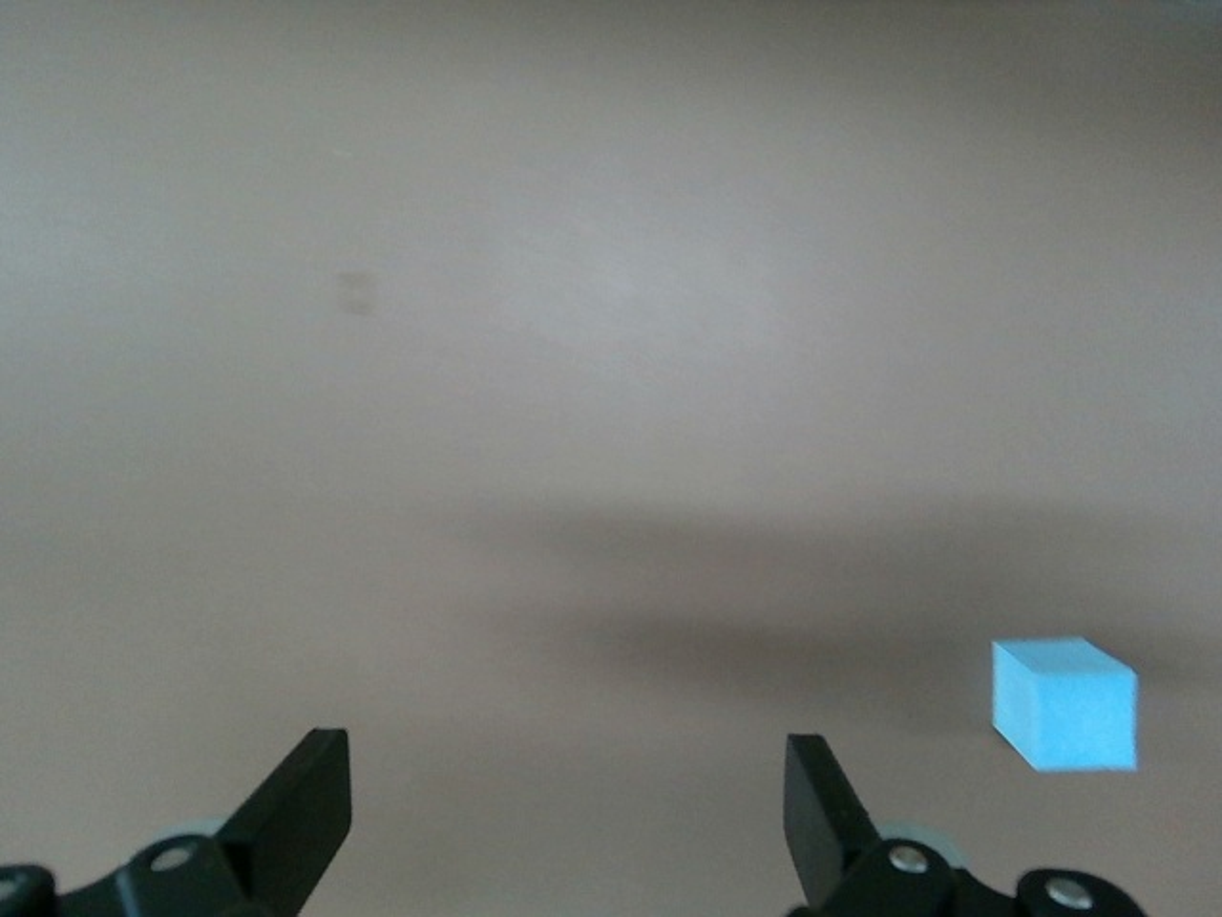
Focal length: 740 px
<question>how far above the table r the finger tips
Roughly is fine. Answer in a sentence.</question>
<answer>I'd estimate 14 inches.</answer>
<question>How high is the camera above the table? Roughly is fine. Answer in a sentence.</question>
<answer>The camera is at 20 inches.</answer>
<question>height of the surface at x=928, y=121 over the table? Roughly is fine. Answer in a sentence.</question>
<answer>Its height is 0 inches.</answer>
